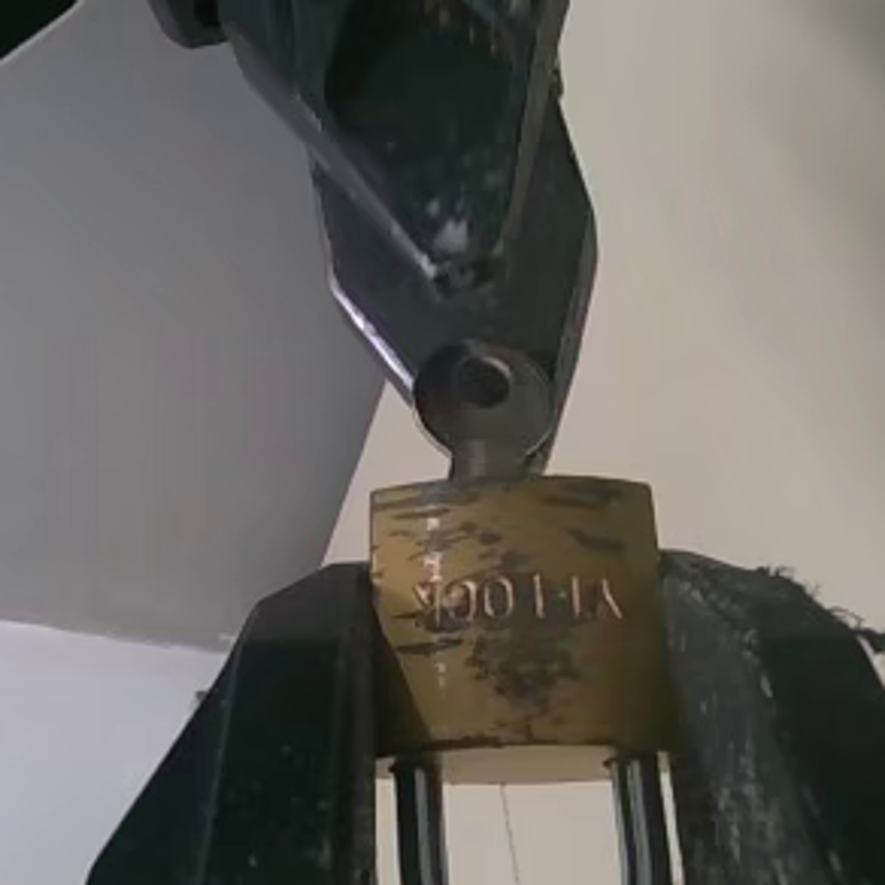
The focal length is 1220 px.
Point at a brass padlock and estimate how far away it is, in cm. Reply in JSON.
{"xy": [516, 586], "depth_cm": 9.1}
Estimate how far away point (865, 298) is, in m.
0.255
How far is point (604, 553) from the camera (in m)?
0.093
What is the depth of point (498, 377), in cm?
9.9
